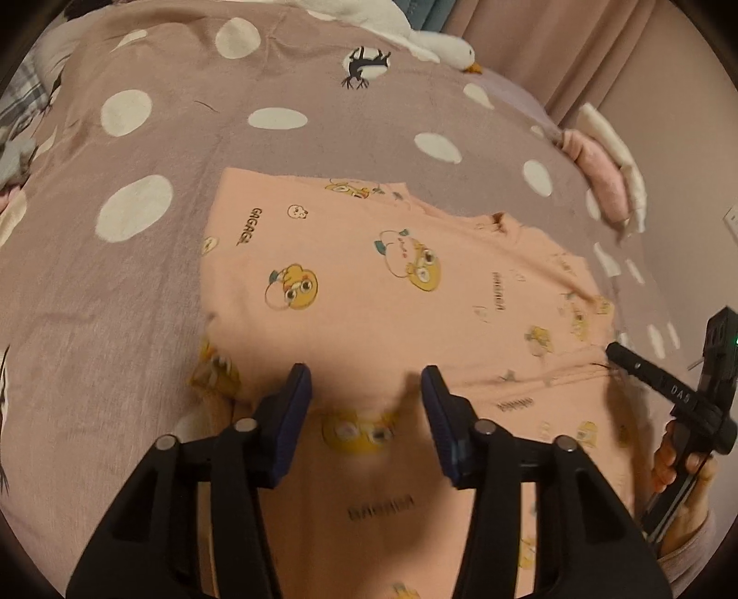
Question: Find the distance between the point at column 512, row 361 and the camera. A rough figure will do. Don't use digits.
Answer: sixteen centimetres

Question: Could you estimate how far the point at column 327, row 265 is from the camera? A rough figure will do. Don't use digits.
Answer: fifteen centimetres

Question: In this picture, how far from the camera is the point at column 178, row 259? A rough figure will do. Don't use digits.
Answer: fourteen centimetres

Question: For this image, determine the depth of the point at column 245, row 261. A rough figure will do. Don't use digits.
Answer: thirteen centimetres

